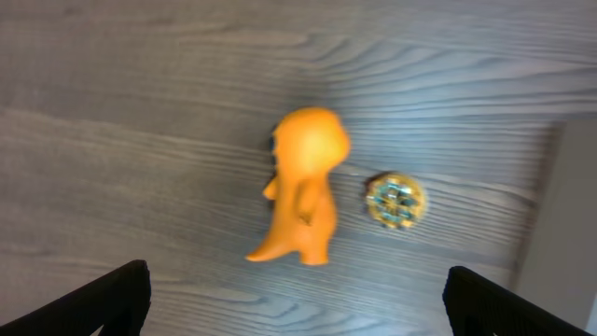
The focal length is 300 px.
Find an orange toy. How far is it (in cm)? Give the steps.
Pixel: (312, 148)
Opposite edges: (289, 252), (319, 107)
Size in the image = √((319 - 289)² + (252 - 107)²) = 148 px
True size ≈ 12.9 cm
Distance from the camera = focal length × true size / size in the image = 300 × 12.9 / 148 = 26.1 cm
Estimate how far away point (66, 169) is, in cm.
35.0
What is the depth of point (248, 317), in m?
0.34
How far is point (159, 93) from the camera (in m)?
0.33
